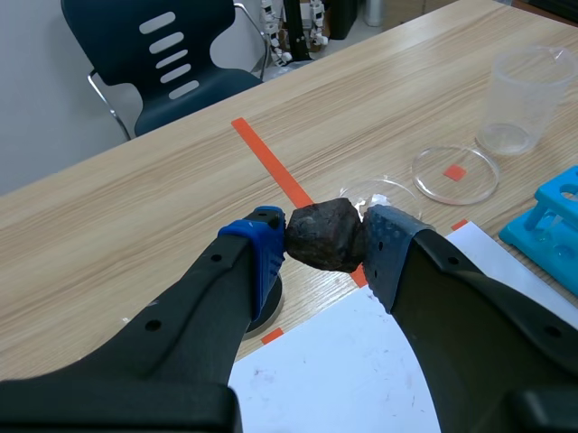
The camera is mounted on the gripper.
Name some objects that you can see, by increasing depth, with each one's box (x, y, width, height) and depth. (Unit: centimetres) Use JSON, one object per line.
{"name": "white paper sheet", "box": [229, 223, 349, 210], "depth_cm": 28.6}
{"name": "black round object", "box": [244, 276, 39, 63], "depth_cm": 32.1}
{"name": "clear plastic cup", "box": [477, 46, 101, 109], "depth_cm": 34.2}
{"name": "clear petri dish", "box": [340, 177, 83, 42], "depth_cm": 39.8}
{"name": "clear petri dish", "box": [412, 146, 87, 59], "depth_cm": 40.0}
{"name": "dark blue chair", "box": [61, 0, 207, 140], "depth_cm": 102.1}

